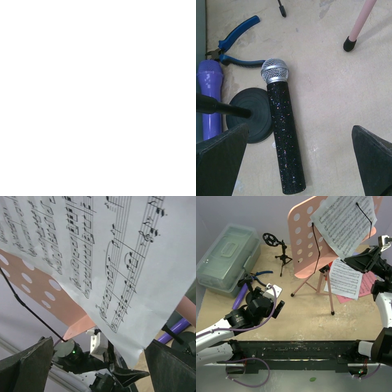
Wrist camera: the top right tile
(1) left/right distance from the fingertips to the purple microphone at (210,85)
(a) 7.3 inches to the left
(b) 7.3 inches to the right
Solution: (a) 7.3 inches to the left
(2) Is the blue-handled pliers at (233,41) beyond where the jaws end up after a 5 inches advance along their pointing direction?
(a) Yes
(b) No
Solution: (a) Yes
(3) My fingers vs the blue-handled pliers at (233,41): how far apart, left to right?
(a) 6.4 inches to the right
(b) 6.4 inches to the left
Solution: (b) 6.4 inches to the left
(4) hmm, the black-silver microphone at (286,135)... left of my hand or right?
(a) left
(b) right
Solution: (a) left
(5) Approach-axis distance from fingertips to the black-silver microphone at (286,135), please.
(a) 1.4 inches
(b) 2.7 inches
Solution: (b) 2.7 inches
